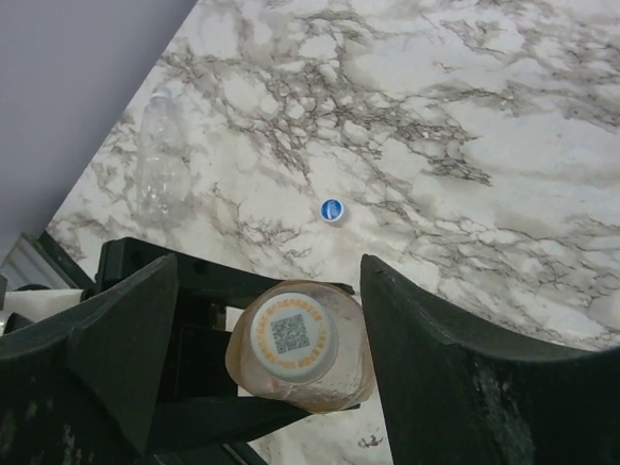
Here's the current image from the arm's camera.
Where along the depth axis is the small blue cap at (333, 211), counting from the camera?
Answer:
0.480 metres
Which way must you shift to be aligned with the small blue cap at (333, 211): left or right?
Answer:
right
